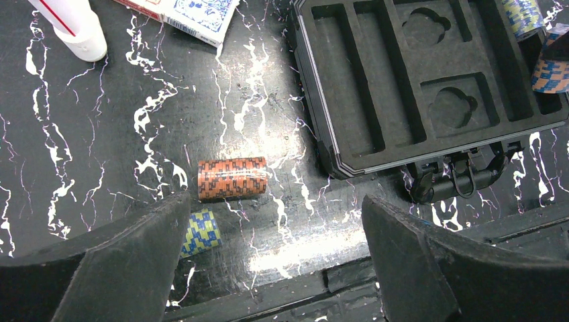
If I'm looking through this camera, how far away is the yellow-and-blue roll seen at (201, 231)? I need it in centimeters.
27.2
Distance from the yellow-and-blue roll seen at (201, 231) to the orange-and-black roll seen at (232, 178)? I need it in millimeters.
58
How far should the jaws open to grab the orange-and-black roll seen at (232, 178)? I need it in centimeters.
3.9
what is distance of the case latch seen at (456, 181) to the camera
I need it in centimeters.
34.6
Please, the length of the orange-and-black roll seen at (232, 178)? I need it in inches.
2.7
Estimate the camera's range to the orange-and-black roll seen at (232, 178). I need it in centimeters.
28.6
